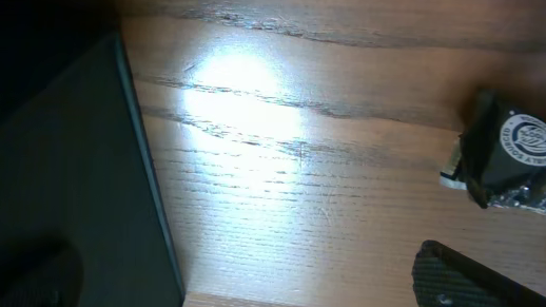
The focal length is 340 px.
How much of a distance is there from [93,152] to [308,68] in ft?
0.228

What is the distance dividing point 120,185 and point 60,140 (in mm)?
37

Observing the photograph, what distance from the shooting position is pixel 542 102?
0.109m

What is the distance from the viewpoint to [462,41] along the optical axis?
0.098 metres

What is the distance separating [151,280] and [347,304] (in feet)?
0.378

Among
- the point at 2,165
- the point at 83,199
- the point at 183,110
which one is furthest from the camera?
the point at 183,110

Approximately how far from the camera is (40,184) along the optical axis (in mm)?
75

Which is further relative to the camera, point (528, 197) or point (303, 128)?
point (303, 128)

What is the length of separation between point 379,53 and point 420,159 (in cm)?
4.6

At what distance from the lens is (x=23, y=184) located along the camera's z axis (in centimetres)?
7.0

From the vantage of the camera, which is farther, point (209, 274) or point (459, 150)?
point (209, 274)

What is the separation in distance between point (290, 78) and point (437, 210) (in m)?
0.085

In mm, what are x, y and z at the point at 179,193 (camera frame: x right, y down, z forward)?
(-42, 18, 152)

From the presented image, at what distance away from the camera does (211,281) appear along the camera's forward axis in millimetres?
204

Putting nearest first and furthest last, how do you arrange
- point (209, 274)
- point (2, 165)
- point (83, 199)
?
point (2, 165), point (83, 199), point (209, 274)

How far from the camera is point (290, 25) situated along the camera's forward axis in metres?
0.098

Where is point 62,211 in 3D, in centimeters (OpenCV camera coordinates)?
(-5.4, 1.5, 8.4)

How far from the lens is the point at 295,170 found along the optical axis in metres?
0.137

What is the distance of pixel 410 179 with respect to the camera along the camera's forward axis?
0.443 ft

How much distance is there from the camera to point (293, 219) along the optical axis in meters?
0.158

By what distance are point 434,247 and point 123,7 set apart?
0.111 metres

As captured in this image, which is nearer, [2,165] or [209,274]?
[2,165]

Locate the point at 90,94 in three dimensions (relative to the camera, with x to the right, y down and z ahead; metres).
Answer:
(-0.051, -0.016, 0.091)
